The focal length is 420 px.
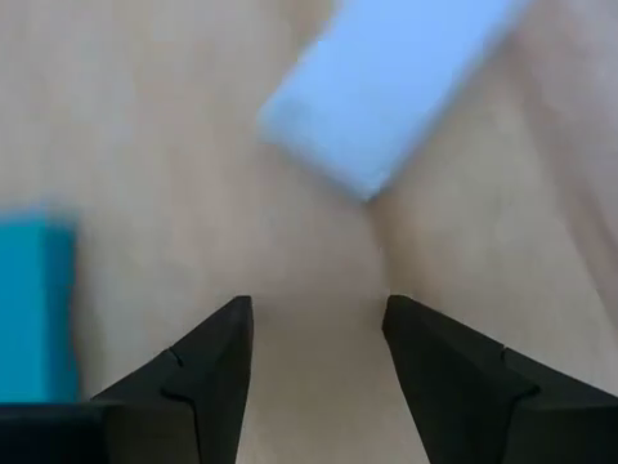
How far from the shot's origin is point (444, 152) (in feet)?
0.37

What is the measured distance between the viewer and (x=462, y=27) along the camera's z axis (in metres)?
0.10

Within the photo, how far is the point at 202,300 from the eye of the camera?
0.11 meters

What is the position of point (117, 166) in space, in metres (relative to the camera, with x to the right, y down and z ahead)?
(-0.053, -0.018, 0.112)

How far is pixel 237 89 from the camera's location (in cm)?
11.3

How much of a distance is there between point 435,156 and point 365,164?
2.2 centimetres

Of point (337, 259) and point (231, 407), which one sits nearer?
point (231, 407)

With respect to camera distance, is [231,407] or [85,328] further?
[85,328]

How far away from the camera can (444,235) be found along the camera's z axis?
0.365ft

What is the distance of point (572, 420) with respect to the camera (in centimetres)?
4.9

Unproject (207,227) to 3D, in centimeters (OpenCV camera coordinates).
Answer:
(-2.7, -0.1, 11.1)

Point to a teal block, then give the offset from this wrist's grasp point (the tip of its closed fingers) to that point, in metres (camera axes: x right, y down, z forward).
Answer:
[0, 309], offset (-0.078, -0.001, -0.013)

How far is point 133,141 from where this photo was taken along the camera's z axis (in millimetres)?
112

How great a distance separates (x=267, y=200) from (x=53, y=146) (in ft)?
0.20

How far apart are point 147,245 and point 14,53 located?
6.8 cm

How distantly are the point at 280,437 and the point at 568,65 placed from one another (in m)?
0.12

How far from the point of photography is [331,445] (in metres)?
0.11
